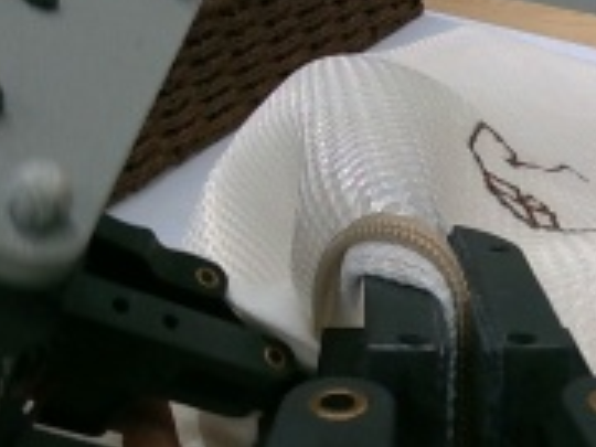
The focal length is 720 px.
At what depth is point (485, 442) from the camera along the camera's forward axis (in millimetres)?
79

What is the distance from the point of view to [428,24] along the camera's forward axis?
44.5cm

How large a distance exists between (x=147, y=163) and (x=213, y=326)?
205 mm

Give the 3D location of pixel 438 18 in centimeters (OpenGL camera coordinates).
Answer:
(9.0, 13.0, -45.3)

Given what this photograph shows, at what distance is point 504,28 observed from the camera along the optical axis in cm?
43.9

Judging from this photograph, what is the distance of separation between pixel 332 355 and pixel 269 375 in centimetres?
6.0

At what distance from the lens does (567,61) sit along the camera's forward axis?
0.38 meters

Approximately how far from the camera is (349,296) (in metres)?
0.11

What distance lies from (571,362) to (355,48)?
0.36m

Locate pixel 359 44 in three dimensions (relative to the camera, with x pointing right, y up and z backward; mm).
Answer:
(37, 104, -421)

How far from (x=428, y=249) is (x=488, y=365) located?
2.6cm

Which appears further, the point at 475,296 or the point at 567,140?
the point at 567,140

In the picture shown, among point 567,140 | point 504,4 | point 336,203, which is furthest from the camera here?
point 504,4

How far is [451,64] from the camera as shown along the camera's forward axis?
15.04 inches

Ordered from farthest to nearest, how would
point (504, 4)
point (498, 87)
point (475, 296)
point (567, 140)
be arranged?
point (504, 4) > point (498, 87) > point (567, 140) > point (475, 296)

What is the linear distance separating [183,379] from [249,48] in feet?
0.81

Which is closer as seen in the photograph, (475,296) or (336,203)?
(475,296)

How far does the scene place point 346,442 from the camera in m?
0.06

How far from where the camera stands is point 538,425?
2.98 inches

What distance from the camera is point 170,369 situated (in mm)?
144

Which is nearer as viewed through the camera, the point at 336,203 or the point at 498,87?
the point at 336,203

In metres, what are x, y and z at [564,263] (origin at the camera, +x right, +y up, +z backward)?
(0.068, -0.010, -0.178)
